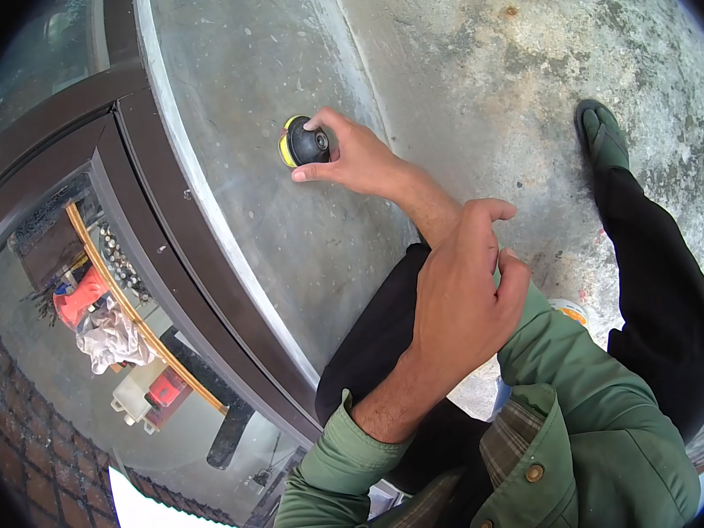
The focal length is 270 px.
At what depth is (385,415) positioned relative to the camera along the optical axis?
210 millimetres

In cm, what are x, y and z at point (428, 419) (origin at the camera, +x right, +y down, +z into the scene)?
(13.2, 27.1, 40.3)

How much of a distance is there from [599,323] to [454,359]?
2.505ft

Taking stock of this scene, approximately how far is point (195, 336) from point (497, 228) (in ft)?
2.084

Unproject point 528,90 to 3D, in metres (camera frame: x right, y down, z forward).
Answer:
(0.338, -0.340, 0.361)

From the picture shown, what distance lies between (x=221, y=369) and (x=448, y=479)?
34.1 centimetres

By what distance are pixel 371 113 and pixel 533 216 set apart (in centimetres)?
42.7

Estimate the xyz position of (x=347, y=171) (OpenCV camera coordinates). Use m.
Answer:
(-0.005, -0.109, 0.306)

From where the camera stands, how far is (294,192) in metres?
0.341

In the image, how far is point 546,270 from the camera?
1.850 feet

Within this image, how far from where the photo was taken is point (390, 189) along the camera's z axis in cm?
29.2

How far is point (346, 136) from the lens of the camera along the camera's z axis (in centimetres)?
29.1

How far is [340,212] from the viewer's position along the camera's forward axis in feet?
1.420

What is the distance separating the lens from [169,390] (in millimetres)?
463

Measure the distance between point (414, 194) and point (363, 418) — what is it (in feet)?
0.776

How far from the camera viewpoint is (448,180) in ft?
1.888

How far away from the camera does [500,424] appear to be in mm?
184
